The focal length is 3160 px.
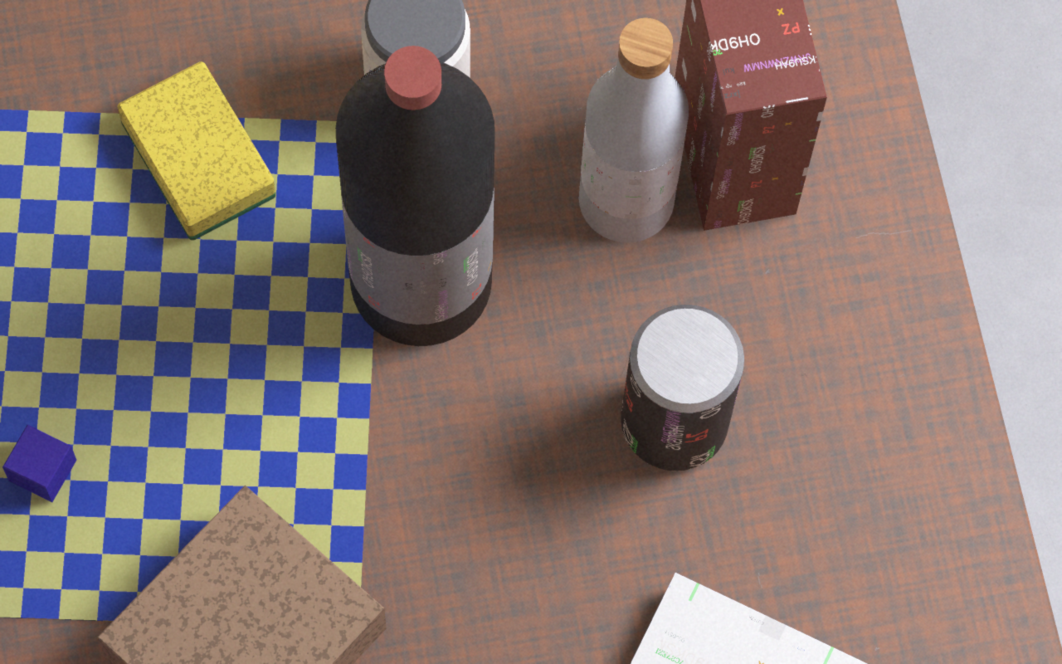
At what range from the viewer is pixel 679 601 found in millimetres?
1868

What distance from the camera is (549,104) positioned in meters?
2.001

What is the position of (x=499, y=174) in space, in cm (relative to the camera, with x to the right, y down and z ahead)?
(-2.0, -9.9, 198.4)

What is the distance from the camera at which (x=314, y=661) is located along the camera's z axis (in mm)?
1824

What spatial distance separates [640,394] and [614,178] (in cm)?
14.1

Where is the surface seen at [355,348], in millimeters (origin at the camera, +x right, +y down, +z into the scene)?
(-108, 10, 1942)

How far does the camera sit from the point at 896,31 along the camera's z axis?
202.2cm

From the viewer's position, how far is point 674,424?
72.11 inches

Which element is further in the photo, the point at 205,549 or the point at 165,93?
the point at 165,93

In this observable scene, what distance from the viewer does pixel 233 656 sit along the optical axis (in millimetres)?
1824

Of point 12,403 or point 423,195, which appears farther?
point 12,403

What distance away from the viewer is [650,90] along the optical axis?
1790 millimetres

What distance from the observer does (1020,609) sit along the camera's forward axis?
1.895 meters

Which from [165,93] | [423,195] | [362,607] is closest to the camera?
[423,195]

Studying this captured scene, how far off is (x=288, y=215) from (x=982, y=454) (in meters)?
0.454

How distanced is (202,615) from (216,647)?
21 millimetres

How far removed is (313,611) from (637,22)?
0.389 m
